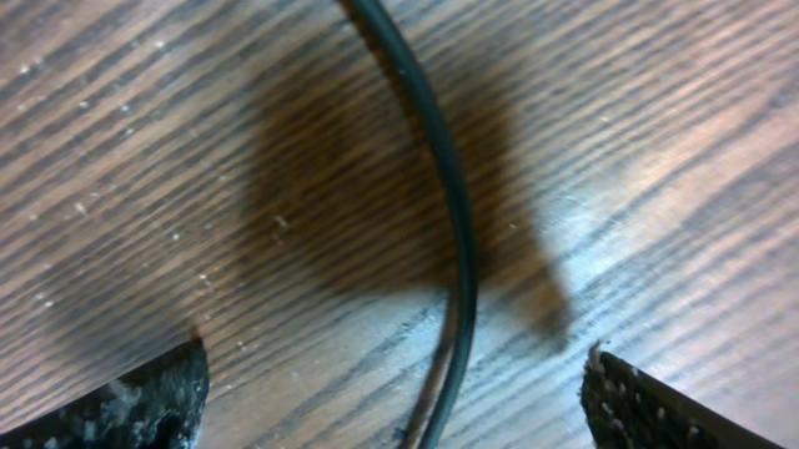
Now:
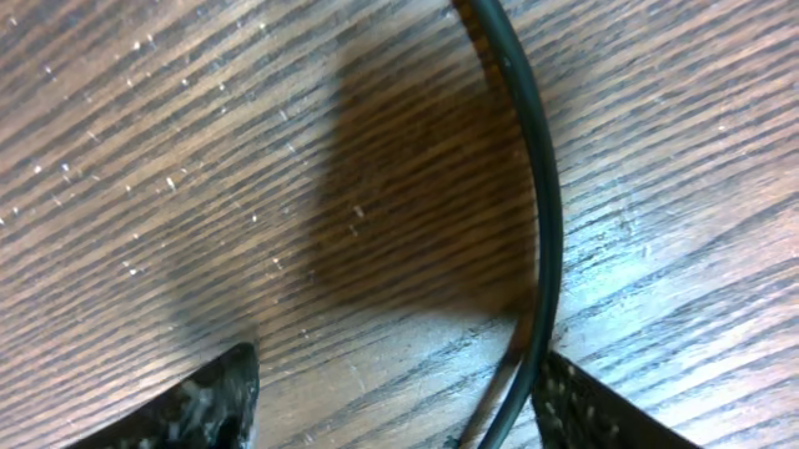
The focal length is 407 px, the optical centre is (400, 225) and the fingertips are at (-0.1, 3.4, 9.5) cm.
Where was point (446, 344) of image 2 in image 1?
[382, 340]
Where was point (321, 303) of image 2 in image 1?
[254, 314]
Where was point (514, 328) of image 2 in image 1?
[445, 319]
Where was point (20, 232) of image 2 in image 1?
out of view
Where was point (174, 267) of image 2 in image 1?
[95, 294]
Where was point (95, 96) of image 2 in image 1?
out of view
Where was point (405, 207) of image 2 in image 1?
[326, 213]
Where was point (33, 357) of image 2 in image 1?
out of view
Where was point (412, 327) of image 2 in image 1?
[347, 328]
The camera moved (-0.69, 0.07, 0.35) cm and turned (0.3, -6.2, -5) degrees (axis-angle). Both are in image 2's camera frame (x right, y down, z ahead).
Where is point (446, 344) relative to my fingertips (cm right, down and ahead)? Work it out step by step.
Match in image 1: (382, 340)
Lens distortion: small
Without the rotation = (382, 340) rotated by (-0.3, 6.2, 5) degrees = (416, 342)
Shift in x = 416 - 446 = -30 px
Pixels from centre = 416 - 400 = 16 px
Depth = (focal length * move right - pixels from centre * move ahead) / shift = (407 * (-0.69) - 16 * 0.35) / (-30) = (-280.83 - 5.6) / (-30) = -286.43 / (-30) = 9.5 cm
Right of the camera = (x - centre x) * depth / focal length = (446 - 400) * 9.5 / 407 = 1.1 cm
Down from the camera = (y - centre y) * depth / focal length = (344 - 225) * 9.5 / 407 = 2.8 cm
Offset = (right, down, depth) - fingertips = (1.1, 2.8, 9.5) - (-0.1, 3.4, 9.5) = (1.2, -0.6, 0.0) cm
Between the fingers? yes
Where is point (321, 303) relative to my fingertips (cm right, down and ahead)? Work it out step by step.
Match in image 1: (254, 314)
Lens distortion: small
Without the rotation = (254, 314) rotated by (-0.3, 6.2, 5) degrees = (295, 303)
Shift in x = 295 - 321 = -26 px
Pixels from centre = 295 - 400 = -105 px
Depth = (focal length * move right - pixels from centre * move ahead) / shift = (407 * (-0.69) - (-105) * 0.35) / (-26) = (-280.83 - (-36.75)) / (-26) = -244.08 / (-26) = 9.4 cm
Right of the camera = (x - centre x) * depth / focal length = (321 - 400) * 9.4 / 407 = -1.8 cm
Down from the camera = (y - centre y) * depth / focal length = (303 - 225) * 9.4 / 407 = 1.8 cm
Offset = (right, down, depth) - fingertips = (-1.8, 1.8, 9.4) - (-0.1, 3.4, 9.5) = (-1.7, -1.6, -0.1) cm
Between the fingers? maybe
